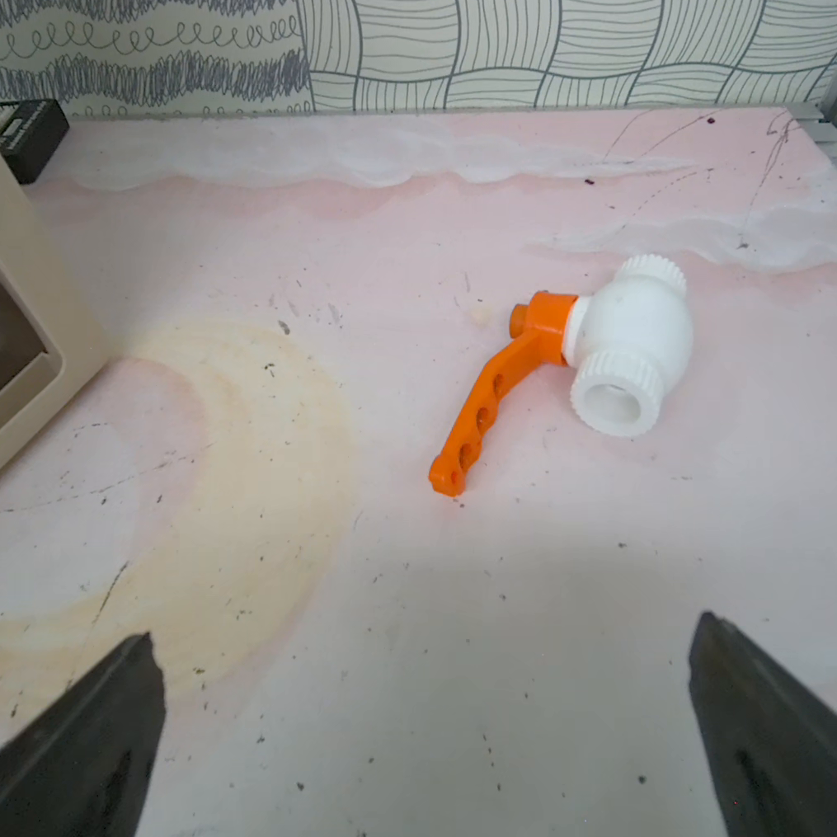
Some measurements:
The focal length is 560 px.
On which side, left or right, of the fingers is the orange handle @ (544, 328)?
right
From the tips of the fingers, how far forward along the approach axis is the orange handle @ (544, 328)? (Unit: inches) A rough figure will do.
5 in
